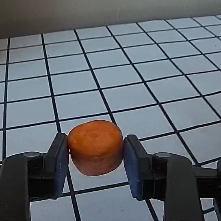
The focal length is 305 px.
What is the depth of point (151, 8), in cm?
47.6
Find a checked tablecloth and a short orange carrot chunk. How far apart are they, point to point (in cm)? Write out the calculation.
Checked tablecloth: pixel (178, 81), depth: about 31.2 cm
Short orange carrot chunk: pixel (94, 147), depth: about 13.1 cm
Difference in the image plane: about 8.9 cm
Depth difference = 31.2 - 13.1 = 18.1 cm
Total distance = sqrt(difference in the image plane^2 + depth difference^2) = sqrt(8.9^2 + 18.1^2) = 20.2 cm
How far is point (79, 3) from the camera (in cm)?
44.8
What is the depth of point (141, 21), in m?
0.48
